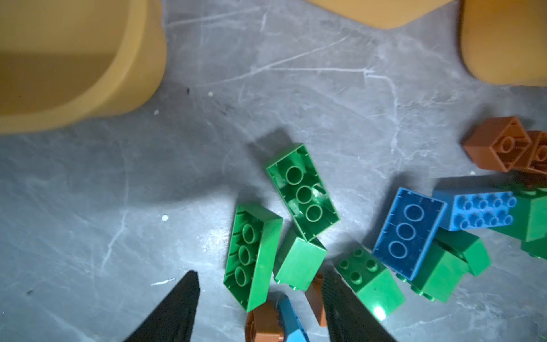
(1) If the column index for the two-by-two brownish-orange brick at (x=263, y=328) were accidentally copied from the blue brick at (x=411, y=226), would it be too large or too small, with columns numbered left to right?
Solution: Too large.
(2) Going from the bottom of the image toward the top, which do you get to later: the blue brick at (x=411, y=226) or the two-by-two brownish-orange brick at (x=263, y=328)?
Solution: The blue brick.
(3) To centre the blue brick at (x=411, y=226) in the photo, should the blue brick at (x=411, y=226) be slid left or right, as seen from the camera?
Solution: Left.
